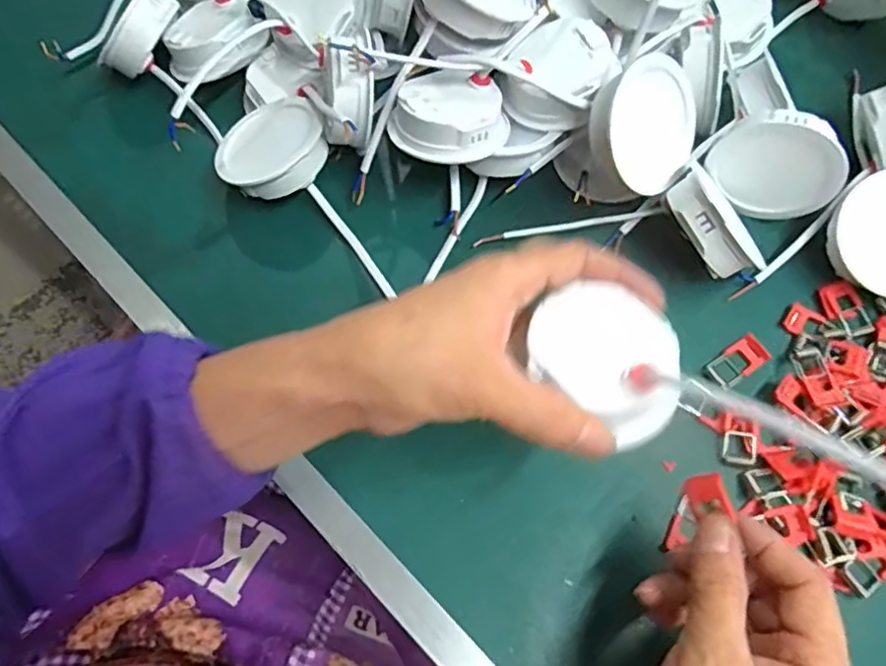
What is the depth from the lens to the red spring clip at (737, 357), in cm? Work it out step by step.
Opposite edges: (712, 380), (761, 343)
Real size parallel to the image plane: about 3.5 cm
Size in the image = sqrt((761 - 712)^2 + (380 - 343)^2) = 61 px
Focal length: about 610 px
Distance = focal length * real size / size in the image = 610 * 3.5 / 61 = 35.0 cm
